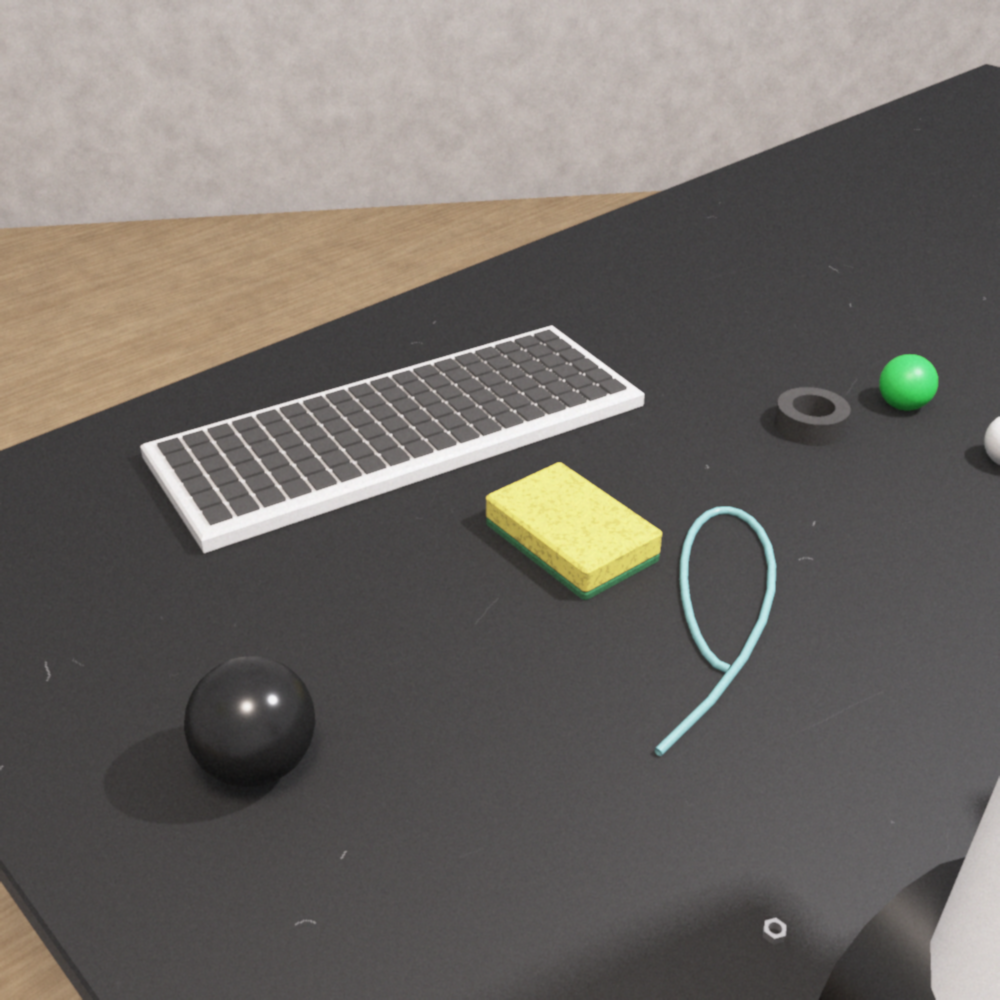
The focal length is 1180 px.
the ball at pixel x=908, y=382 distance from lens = 89.7 centimetres
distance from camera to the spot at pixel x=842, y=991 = 37.7 centimetres
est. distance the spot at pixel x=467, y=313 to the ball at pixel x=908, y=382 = 38.2 centimetres
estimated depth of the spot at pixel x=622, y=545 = 74.7 centimetres
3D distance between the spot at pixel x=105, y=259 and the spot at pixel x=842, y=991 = 310.6 centimetres
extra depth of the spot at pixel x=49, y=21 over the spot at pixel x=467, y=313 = 196.3 centimetres
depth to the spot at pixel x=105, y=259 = 314.7 centimetres
